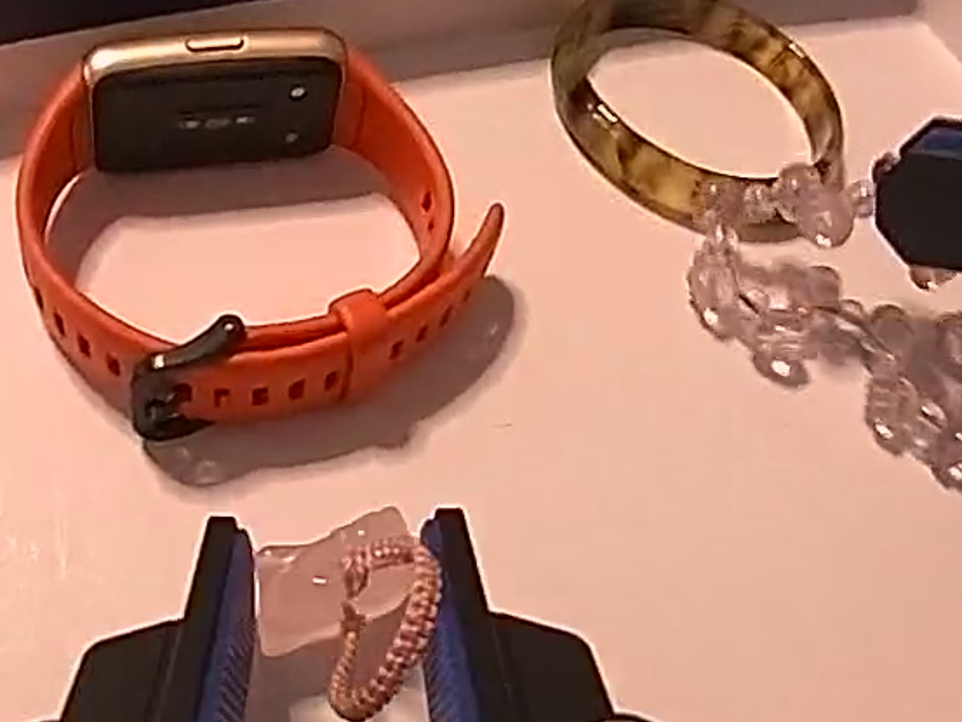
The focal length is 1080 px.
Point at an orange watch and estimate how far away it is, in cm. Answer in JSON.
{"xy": [206, 98], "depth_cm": 16.7}
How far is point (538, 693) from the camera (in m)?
0.088
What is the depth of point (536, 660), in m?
0.093
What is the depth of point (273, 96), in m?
0.170
